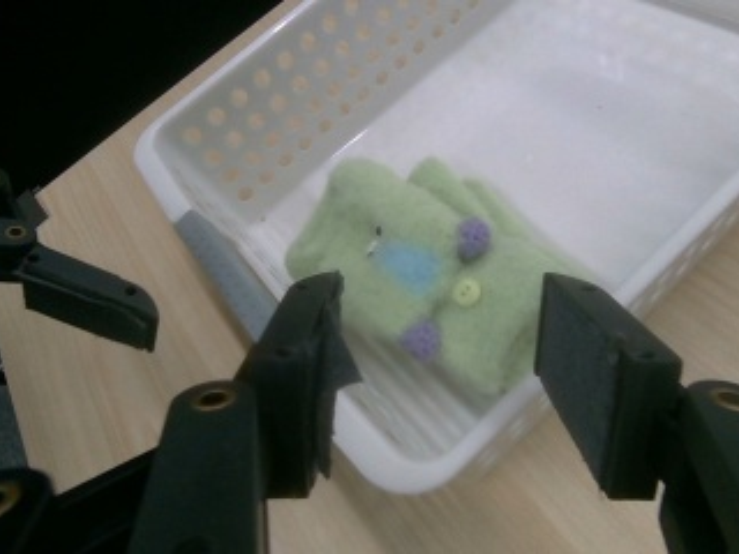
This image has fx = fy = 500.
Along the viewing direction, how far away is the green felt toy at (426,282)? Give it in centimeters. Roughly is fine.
19 cm
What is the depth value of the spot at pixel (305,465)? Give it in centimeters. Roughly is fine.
7 cm
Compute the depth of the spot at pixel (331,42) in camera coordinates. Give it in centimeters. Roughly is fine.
27 cm
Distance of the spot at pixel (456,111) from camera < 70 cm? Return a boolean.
true
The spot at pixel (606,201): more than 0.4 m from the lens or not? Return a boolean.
false
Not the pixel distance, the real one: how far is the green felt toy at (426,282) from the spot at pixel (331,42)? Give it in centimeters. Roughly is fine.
16 cm
